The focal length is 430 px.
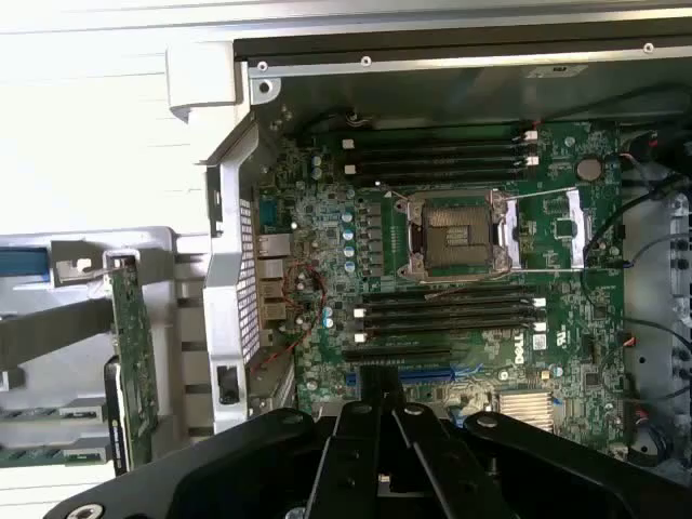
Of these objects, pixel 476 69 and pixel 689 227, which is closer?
pixel 476 69

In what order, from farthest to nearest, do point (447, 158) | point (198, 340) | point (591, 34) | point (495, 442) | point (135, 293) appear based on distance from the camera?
point (198, 340), point (447, 158), point (135, 293), point (591, 34), point (495, 442)

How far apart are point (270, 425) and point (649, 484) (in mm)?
78

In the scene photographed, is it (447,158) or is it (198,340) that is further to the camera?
(198,340)

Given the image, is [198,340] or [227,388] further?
[198,340]

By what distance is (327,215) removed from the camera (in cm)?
35.9

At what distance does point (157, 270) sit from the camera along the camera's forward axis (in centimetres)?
36.9

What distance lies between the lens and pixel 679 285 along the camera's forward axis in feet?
1.14

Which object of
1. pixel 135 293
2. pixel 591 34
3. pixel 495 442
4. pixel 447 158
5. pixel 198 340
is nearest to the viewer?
pixel 495 442

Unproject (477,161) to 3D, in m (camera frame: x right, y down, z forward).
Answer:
(0.111, -0.086, 0.355)

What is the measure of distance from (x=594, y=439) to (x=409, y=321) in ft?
0.63

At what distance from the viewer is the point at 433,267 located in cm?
36.0

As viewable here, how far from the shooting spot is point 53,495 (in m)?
0.39

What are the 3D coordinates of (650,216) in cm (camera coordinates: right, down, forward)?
(25.6, -4.0, 35.3)

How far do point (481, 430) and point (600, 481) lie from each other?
0.088 feet

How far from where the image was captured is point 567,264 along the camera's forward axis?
359 millimetres

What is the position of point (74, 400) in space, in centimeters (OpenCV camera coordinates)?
(-23.9, 12.0, 37.1)

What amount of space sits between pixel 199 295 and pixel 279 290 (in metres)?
0.09

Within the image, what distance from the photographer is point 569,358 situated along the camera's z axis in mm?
363

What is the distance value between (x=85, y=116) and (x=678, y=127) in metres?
0.50

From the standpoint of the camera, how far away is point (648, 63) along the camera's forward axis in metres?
0.22

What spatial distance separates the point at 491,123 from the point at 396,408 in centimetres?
30.3

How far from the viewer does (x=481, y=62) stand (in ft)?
0.69
